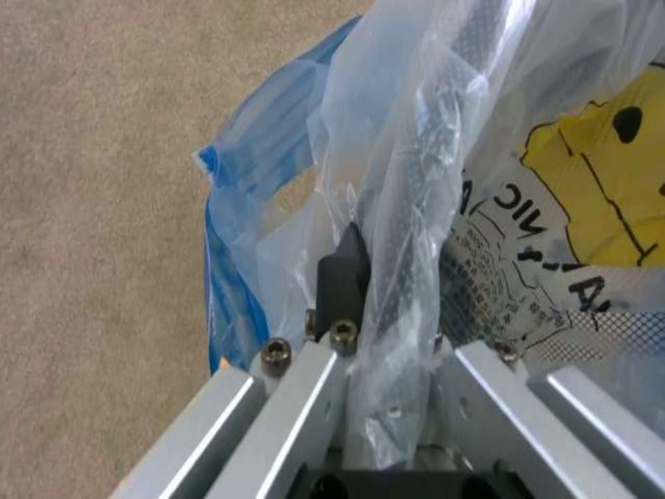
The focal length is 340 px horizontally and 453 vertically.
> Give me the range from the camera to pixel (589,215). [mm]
approximately 194 mm
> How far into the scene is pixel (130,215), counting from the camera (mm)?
approximately 383 mm
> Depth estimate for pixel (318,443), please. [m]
approximately 0.083 m
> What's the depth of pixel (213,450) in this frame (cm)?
approximately 7.3 cm
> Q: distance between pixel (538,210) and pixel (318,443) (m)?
approximately 0.186 m
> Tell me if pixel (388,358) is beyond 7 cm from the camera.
yes
